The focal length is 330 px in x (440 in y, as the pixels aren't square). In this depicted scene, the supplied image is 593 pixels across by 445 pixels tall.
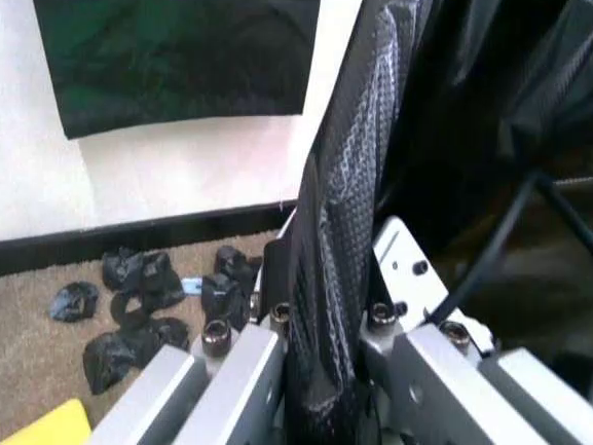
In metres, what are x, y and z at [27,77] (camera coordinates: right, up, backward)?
(-0.288, 0.116, -0.343)

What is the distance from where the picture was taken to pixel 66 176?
43.1 centimetres

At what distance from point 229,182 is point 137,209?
14.8 cm

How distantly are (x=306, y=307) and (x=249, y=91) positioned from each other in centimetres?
37.0

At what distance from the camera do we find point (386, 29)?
0.314ft

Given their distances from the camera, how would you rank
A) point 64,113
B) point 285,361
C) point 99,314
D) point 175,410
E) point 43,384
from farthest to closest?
point 99,314 → point 43,384 → point 64,113 → point 285,361 → point 175,410

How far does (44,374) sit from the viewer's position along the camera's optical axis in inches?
16.53

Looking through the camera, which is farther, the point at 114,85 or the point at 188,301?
the point at 188,301

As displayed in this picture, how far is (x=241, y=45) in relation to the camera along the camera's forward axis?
1.290 ft

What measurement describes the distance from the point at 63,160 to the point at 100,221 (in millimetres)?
96

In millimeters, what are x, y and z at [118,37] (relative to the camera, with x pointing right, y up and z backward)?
(-180, 141, -330)

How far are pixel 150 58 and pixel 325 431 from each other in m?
0.360

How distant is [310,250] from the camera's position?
0.093 meters

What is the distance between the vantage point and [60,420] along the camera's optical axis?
37.6 cm

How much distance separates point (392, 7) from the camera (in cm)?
9.6

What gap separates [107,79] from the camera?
34.5 centimetres

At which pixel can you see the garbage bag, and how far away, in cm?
(351, 190), 9.1 cm

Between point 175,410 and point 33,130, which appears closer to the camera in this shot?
point 175,410
